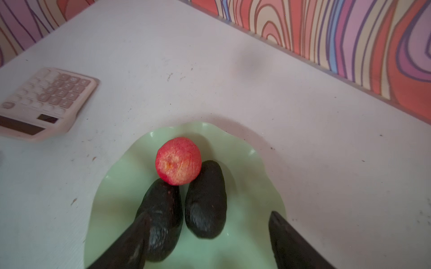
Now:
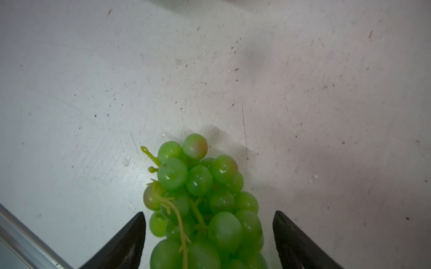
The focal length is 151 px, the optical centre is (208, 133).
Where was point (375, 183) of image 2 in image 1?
out of view
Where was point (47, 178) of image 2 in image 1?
out of view
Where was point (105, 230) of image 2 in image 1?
out of view
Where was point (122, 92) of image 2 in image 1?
out of view
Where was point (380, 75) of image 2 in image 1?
out of view
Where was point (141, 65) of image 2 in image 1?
out of view
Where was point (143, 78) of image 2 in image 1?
out of view
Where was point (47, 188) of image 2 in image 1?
out of view
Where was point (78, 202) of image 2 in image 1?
out of view
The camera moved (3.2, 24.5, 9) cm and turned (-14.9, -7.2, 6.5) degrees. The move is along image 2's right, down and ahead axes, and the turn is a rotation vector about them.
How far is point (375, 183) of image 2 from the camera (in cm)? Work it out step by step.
Same point in image 1: out of view, so can't triangulate
Estimated depth ≈ 11.5 cm
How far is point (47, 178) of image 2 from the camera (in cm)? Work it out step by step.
Same point in image 1: out of view, so can't triangulate
Estimated depth ≈ 15.0 cm
